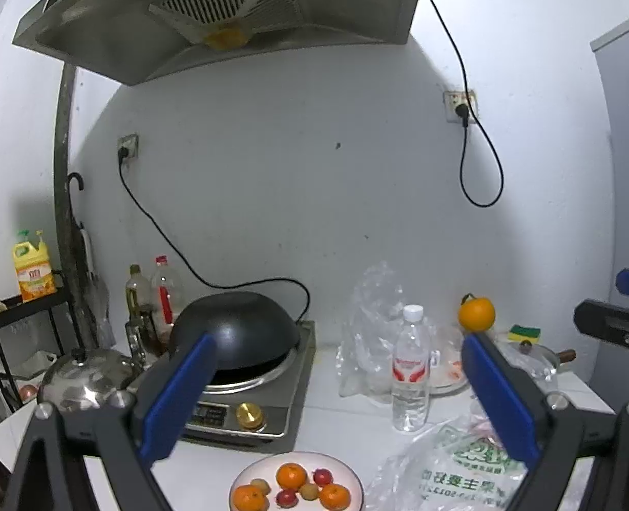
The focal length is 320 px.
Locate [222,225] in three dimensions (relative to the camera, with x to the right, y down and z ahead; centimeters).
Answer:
(-25.9, -8.4, 84.9)

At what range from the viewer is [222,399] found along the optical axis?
0.489 meters

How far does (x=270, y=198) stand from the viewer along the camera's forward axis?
81.7cm

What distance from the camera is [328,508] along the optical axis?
31.1 cm

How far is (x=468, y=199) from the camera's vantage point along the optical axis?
73.5 centimetres

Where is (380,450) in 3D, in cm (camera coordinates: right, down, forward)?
(10.2, 32.1, 43.6)

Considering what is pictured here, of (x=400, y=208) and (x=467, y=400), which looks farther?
(x=400, y=208)

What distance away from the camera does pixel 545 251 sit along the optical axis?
0.717 m

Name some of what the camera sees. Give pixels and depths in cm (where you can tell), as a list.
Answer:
- water bottle (411, 371)
- steel kettle (83, 376): 54.7 cm
- upturned black wok (236, 333): 59.6 cm
- white plate (257, 473): 37.3 cm
- larger orange (476, 313): 67.2 cm

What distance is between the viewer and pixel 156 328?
792mm

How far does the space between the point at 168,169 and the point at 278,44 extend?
0.483 meters

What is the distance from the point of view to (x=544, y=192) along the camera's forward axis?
2.276 ft

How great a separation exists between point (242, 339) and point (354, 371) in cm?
23.0

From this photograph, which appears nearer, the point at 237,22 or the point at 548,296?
the point at 237,22

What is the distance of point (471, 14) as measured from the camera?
0.634 metres

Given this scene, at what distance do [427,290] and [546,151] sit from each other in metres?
0.537

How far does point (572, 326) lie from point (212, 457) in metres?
1.041

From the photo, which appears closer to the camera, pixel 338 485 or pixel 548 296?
pixel 338 485
